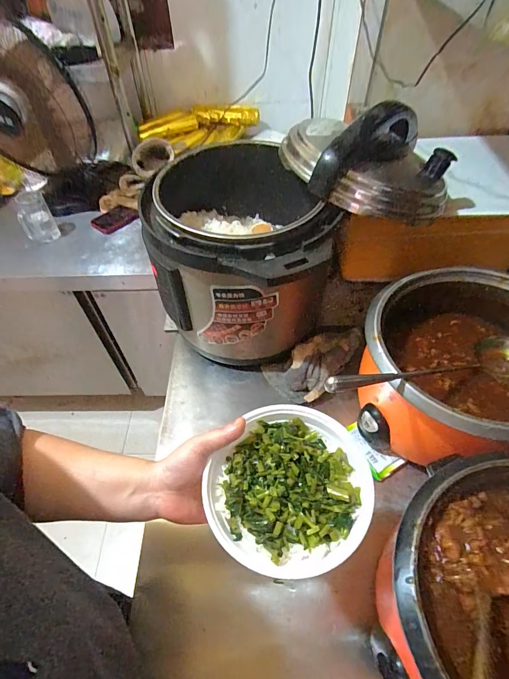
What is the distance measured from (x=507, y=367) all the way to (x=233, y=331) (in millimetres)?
456

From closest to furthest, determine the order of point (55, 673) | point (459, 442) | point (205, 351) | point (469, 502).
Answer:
point (55, 673)
point (469, 502)
point (459, 442)
point (205, 351)

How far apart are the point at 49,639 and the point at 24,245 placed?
1.10 metres

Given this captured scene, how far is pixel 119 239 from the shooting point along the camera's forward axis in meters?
1.04

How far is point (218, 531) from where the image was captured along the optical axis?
1.067 feet

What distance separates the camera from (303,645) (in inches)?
17.60

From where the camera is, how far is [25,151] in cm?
109.9

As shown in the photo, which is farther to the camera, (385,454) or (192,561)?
(385,454)

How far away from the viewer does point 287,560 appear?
12.00 inches

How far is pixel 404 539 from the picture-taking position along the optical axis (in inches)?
13.56

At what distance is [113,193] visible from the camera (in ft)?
3.58

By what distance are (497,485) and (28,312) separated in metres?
1.21

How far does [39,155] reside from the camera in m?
1.14

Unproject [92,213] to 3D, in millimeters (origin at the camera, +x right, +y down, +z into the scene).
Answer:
(-500, -370, 1111)

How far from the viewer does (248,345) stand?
0.67 meters

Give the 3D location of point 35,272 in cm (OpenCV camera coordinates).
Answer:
(-60.6, -17.2, 96.8)

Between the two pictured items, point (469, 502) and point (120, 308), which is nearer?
point (469, 502)

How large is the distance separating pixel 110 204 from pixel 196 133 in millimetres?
416

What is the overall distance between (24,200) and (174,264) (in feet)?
2.20

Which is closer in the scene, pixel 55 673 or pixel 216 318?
pixel 55 673

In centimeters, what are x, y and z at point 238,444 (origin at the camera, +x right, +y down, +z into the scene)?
(-1.9, 12.2, 38.3)

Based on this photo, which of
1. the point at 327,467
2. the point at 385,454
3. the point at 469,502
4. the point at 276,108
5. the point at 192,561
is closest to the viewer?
the point at 327,467

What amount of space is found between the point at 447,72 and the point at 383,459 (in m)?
0.77
